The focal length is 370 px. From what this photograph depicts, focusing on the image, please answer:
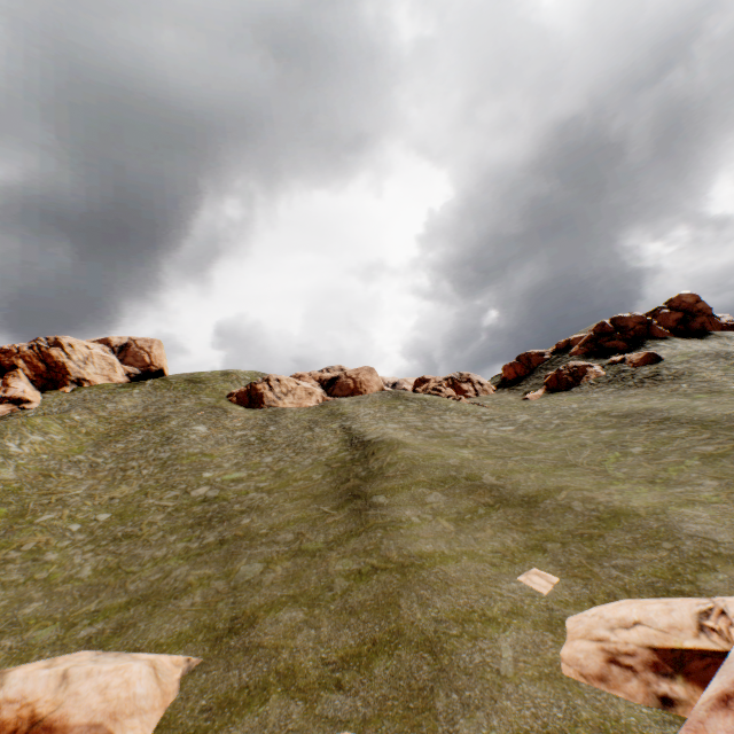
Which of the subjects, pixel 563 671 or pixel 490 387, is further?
pixel 490 387

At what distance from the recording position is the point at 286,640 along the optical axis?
33.4 ft

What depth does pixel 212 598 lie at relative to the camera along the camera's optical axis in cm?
1341

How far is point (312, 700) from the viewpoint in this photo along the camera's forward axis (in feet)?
26.9

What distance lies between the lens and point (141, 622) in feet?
42.3

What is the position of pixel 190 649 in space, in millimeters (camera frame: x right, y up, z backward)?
(-5269, -8461, -10984)

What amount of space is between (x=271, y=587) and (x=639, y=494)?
14902mm

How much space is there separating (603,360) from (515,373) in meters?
14.6

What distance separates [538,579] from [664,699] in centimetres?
410

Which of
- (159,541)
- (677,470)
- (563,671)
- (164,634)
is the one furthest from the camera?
(159,541)

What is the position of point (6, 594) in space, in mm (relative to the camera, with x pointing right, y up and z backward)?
(-15679, -9896, -15953)

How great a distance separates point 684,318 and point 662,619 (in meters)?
59.9

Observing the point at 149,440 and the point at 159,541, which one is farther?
the point at 149,440

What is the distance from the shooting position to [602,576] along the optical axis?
35.6 feet

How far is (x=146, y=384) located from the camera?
66.1m

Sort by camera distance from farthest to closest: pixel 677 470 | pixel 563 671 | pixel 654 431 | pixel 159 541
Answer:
pixel 654 431 → pixel 159 541 → pixel 677 470 → pixel 563 671

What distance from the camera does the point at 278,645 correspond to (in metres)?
10.1

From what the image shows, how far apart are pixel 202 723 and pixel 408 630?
202 inches

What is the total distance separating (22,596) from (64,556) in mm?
3307

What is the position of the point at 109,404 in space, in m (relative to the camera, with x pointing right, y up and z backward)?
(-38.06, -5.51, -54.25)

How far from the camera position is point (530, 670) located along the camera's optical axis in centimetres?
795

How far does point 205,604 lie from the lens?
13078 mm

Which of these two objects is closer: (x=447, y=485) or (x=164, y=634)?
(x=164, y=634)
